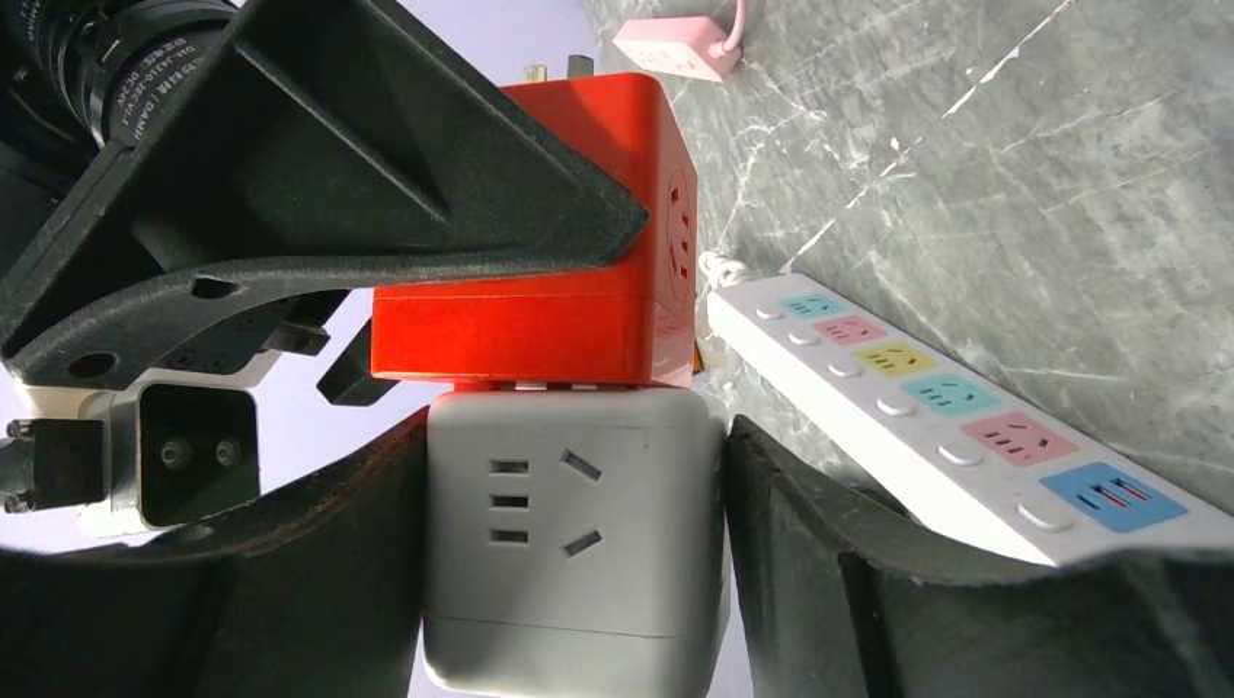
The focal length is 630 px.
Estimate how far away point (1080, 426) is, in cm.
27.4
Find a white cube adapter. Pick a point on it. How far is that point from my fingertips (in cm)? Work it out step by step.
Where the fingertips would meet: at (589, 426), depth ≈ 14.9 cm
White cube adapter: at (576, 585), depth ≈ 11.0 cm
Forward = object depth - fingertip depth = 11.0 - 14.9 = -3.9 cm
Right of the fingertips ≈ -0.1 cm
Down from the fingertips ≈ 2.3 cm
Distance = √(forward² + right² + down²) = √((-3.9)² + (-0.1)² + 2.3²) = 4.5 cm
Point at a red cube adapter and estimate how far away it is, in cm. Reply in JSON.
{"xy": [592, 326], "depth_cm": 11.6}
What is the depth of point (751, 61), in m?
0.470
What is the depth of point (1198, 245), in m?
0.213
